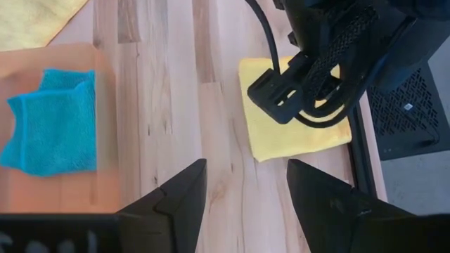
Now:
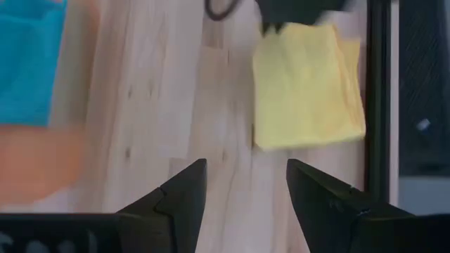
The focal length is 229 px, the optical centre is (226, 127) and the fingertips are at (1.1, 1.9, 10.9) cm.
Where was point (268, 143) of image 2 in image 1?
[265, 155]
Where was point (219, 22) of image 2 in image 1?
[208, 60]
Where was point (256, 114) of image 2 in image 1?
[250, 133]
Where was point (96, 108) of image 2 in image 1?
[125, 148]
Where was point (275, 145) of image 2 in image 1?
[272, 156]
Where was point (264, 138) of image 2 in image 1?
[261, 151]
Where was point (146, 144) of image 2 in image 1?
[169, 169]
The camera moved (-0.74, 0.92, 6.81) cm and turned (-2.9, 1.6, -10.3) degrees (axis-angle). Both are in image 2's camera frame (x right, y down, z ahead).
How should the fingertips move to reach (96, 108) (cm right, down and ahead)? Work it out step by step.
In image 1: (125, 148)
Lens distortion: small
Without the rotation = (125, 148) rotated by (2.9, -1.6, 10.3) degrees = (116, 117)
Parallax in x = 116 - 96 = 20 px
Pixels from centre = 116 - 226 = -110 px
Depth = (focal length × move right - pixels from centre × move ahead) / parallax = (229 × (-0.74) - (-110) × 6.81) / 20 = (-169.46 - (-749.1)) / 20 = 579.64 / 20 = 29.0 cm
Right of the camera = (x - centre x) × depth / focal length = (96 - 226) × 29.0 / 229 = -16.5 cm
Down from the camera = (y - centre y) × depth / focal length = (108 - 127) × 29.0 / 229 = -2.4 cm
From the fingertips = (right, down, depth) - fingertips = (-16.5, -2.4, 29.0) - (1.1, 1.9, 10.9) = (-17.6, -4.3, 18.1) cm
Would the fingertips close on that exact spot? no
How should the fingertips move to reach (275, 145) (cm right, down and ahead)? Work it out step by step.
In image 1: (272, 156)
Lens distortion: small
Without the rotation = (272, 156) rotated by (2.9, -1.6, 10.3) degrees = (260, 151)
Parallax in x = 260 - 275 = -15 px
Pixels from centre = 260 - 226 = 34 px
Depth = (focal length × move right - pixels from centre × move ahead) / parallax = (229 × (-0.74) - 34 × 6.81) / (-15) = (-169.46 - 231.54) / (-15) = -401 / (-15) = 26.7 cm
Right of the camera = (x - centre x) × depth / focal length = (275 - 226) × 26.7 / 229 = 5.7 cm
Down from the camera = (y - centre y) × depth / focal length = (145 - 127) × 26.7 / 229 = 2.1 cm
From the fingertips = (right, down, depth) - fingertips = (5.7, 2.1, 26.7) - (1.1, 1.9, 10.9) = (4.6, 0.2, 15.8) cm
Would the fingertips close on that exact spot? no
